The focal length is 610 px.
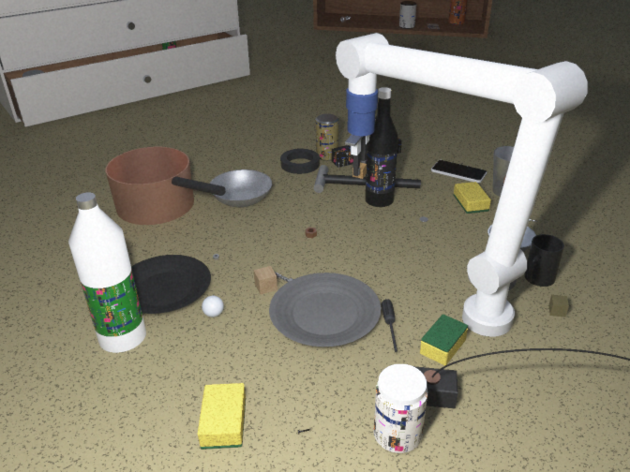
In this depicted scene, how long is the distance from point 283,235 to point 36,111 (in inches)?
40.49

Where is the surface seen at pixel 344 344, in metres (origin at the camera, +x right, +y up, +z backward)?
(0.057, -0.206, -1.164)

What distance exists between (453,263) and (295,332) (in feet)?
1.365

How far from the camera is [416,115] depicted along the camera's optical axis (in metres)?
2.049

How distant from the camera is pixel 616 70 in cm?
239.7

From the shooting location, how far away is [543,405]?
1.029 meters

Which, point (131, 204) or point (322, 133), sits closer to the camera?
point (131, 204)

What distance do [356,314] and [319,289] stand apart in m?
0.107

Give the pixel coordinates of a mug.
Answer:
(544, 260)

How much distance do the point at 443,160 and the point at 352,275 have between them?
59.9cm

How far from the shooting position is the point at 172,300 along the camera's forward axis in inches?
50.24

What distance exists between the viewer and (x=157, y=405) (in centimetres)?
105.5

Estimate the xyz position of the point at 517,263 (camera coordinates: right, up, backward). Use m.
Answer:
(0.374, -0.051, -1.108)

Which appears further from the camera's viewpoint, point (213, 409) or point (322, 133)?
point (322, 133)

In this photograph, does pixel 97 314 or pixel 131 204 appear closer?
pixel 97 314

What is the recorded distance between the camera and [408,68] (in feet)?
3.586

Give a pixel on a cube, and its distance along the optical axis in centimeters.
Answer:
[558,305], 119.9 centimeters

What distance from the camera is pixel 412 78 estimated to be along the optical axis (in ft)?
3.598

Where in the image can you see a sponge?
(472, 198)

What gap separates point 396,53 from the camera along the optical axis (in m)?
1.118

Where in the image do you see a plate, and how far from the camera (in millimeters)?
(324, 309), 1241 millimeters
